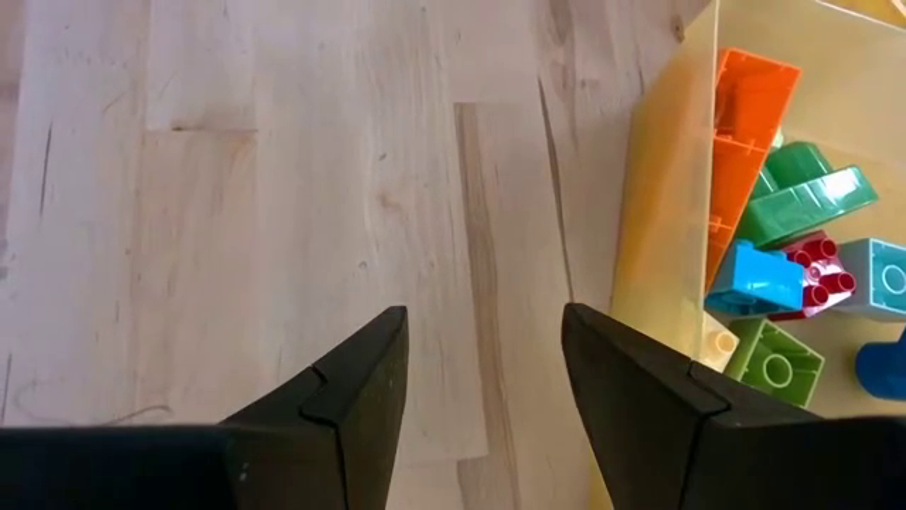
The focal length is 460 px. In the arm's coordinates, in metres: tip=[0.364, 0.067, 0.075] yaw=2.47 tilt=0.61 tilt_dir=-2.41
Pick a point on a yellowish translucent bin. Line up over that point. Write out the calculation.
Yellowish translucent bin: at (847, 50)
Where the gripper would land: (452, 348)
Offset right in the image ≈ 0.161 m
Offset up in the image ≈ 0.120 m
Image right, in the arm's axes = (cos(yaw), sin(yaw)) = (cos(2.47), sin(2.47)) = (-0.783, 0.622)
Image up, in the arm's axes = (-sin(yaw), cos(yaw)) = (-0.622, -0.783)
Move = offset right · image right + offset up · image up = 0.161 · (-0.783, 0.622) + 0.120 · (-0.622, -0.783) = (-0.201, 0.006) m
New position = tip + move = (0.364, 0.067) + (-0.201, 0.006) = (0.163, 0.073) m
Length of the move = √((-0.201)² + 0.006²) = 0.201 m
Already lined up (within 0.02 m)? 0.201 ≥ 0.02, so no
